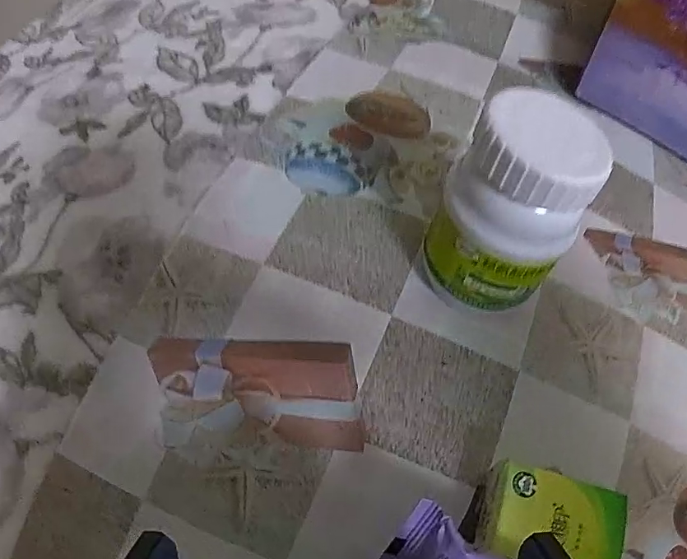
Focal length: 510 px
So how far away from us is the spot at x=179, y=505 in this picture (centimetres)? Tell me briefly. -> Maybe 18.7 cm.
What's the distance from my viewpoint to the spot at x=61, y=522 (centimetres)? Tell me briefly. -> Around 17.7 cm.
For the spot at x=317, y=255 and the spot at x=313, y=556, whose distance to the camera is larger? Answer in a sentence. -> The more distant is the spot at x=317, y=255.
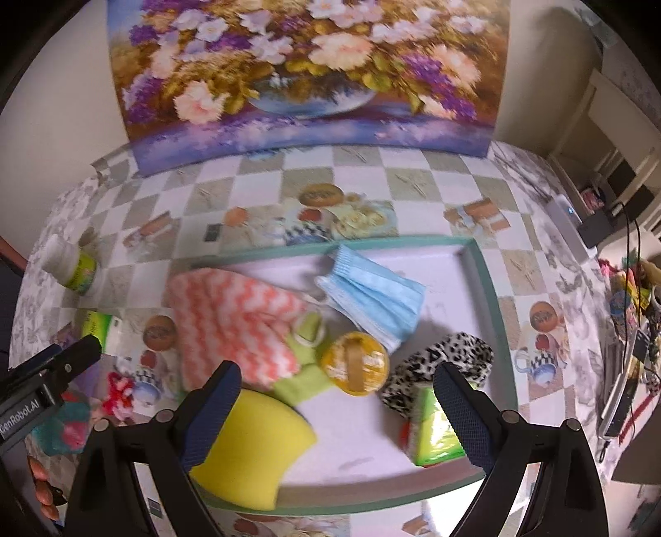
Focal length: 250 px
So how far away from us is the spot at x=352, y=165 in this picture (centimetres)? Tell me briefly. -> Maybe 30.5 cm.
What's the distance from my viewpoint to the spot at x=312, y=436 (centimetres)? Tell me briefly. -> Around 16.8 cm.
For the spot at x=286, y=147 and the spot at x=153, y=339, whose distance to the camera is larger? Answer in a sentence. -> The more distant is the spot at x=286, y=147.
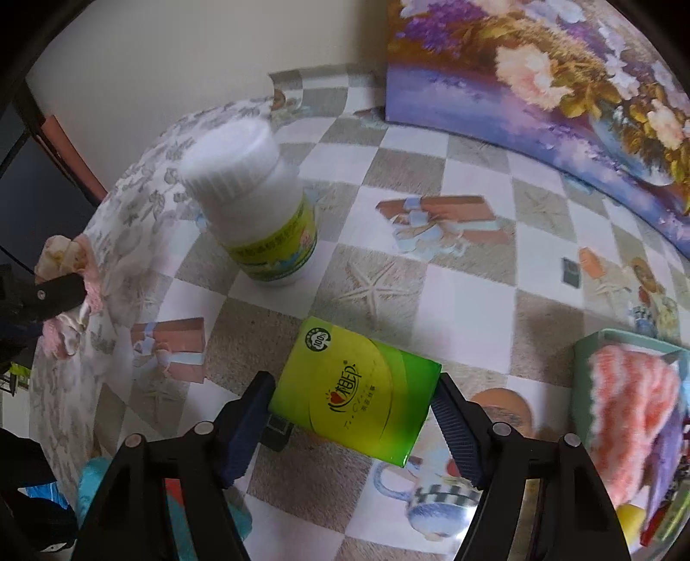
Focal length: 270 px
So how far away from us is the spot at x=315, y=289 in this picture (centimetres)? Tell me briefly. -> Maybe 17.7 cm.
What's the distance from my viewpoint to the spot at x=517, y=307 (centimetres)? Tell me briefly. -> Around 15.4 cm.
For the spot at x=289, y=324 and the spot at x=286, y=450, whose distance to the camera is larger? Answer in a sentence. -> The more distant is the spot at x=289, y=324.
